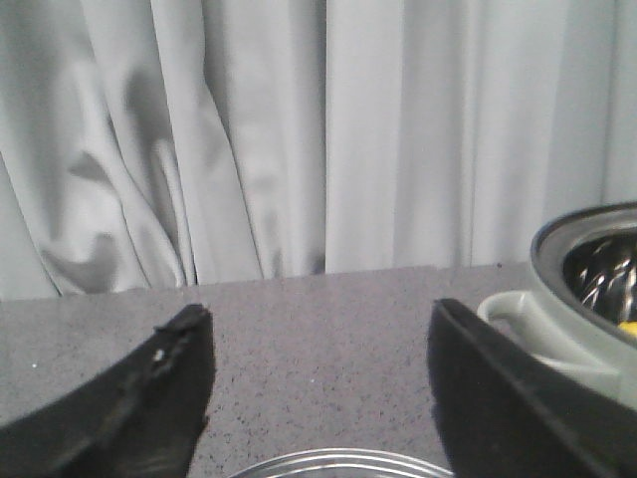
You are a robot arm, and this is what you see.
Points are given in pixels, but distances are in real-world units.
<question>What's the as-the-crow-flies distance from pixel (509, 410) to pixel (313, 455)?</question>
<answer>~28.3 cm</answer>
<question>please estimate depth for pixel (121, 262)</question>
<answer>~57.1 cm</answer>
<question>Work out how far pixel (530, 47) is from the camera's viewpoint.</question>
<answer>~50.5 cm</answer>
